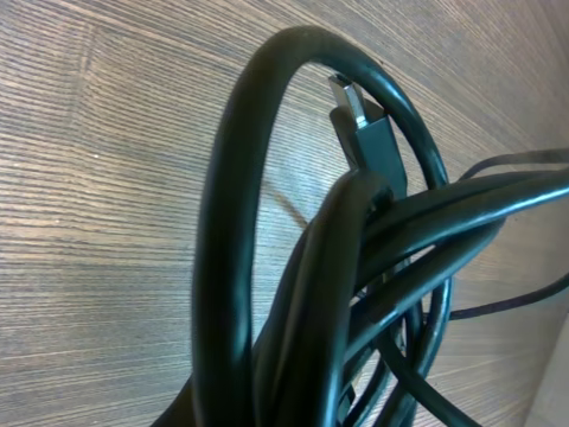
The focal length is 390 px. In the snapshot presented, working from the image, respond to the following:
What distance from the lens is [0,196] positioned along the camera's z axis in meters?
0.143

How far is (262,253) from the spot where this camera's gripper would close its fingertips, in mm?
144

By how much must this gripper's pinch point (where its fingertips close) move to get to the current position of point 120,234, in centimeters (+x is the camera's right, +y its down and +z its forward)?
(-7.0, -2.4, 8.4)

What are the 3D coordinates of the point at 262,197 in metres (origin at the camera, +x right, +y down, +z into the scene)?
(-0.013, -0.009, 0.227)

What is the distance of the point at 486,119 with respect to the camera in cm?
37.4

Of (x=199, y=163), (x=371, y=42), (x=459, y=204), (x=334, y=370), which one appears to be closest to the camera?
(x=334, y=370)

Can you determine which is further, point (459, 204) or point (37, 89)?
point (37, 89)

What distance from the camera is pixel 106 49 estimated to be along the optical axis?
155 millimetres

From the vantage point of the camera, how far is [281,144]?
22.6 cm

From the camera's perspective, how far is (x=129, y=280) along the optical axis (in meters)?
0.187

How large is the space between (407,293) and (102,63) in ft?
0.484

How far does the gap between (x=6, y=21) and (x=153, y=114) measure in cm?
6.4

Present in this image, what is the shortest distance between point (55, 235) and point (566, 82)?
548 mm

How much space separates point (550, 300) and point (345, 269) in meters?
0.746

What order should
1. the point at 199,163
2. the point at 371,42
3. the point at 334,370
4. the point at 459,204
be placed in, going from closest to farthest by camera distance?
the point at 334,370 → the point at 459,204 → the point at 199,163 → the point at 371,42

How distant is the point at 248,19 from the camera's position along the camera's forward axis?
0.636 ft

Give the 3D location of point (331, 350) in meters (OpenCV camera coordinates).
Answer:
(0.008, 0.022, 0.063)

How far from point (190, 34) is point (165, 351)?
16.6 centimetres

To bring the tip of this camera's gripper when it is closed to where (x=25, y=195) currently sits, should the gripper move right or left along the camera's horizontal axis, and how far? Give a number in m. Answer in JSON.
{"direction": "left", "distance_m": 0.097}

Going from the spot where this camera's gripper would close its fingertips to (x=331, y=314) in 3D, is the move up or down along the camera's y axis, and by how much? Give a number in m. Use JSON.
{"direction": "up", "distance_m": 0.017}

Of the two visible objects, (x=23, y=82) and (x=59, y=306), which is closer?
(x=23, y=82)

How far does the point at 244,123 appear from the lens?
2.53 inches

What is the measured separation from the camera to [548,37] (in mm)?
410

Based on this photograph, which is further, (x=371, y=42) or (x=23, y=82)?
(x=371, y=42)

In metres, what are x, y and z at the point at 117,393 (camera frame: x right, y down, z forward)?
(-0.089, 0.096, 0.198)

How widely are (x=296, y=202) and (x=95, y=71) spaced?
13.6cm

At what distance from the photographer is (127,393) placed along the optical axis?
0.202 m
